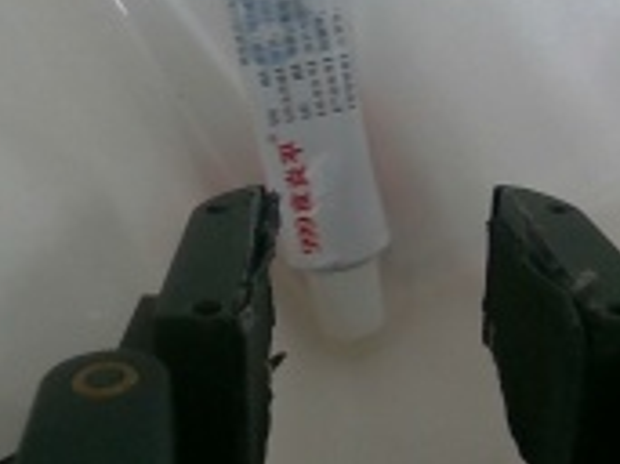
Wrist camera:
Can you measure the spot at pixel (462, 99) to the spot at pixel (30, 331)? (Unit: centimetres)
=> Around 11.2 cm.
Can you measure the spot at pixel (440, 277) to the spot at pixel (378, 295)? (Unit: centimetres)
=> Around 1.7 cm.
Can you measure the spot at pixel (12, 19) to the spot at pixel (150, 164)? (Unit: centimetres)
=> Around 4.0 cm.
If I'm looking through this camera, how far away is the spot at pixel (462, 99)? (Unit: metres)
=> Roughly 0.158 m.
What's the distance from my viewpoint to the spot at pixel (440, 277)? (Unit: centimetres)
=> About 17.3 cm.
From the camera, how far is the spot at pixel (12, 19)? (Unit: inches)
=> Its depth is about 6.2 in.
